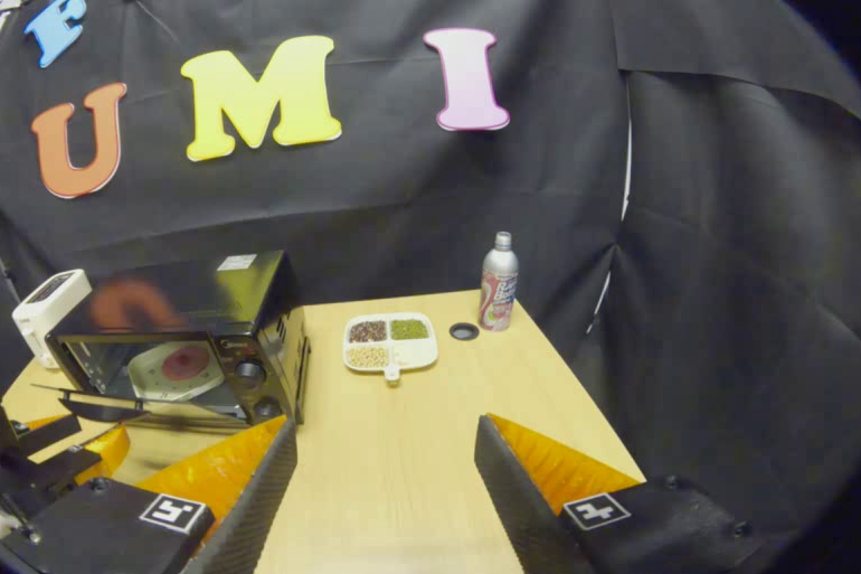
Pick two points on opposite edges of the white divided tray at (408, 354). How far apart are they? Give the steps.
Actual size ≈ 15.4 cm
Edges: (344, 350), (436, 344)
Size in pixels = √((436 − 344)² + (350 − 344)²) = 92 px
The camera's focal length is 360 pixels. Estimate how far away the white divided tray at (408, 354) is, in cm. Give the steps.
Distance from the camera = focal length × actual size ÷ size in pixels = 360 × 15.4 ÷ 92 = 60.3 cm
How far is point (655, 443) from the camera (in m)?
0.595
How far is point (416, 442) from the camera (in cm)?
41.1
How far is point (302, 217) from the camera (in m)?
0.742
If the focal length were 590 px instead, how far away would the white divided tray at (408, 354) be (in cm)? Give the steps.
Distance from the camera = focal length × actual size ÷ size in pixels = 590 × 15.4 ÷ 92 = 98.8 cm
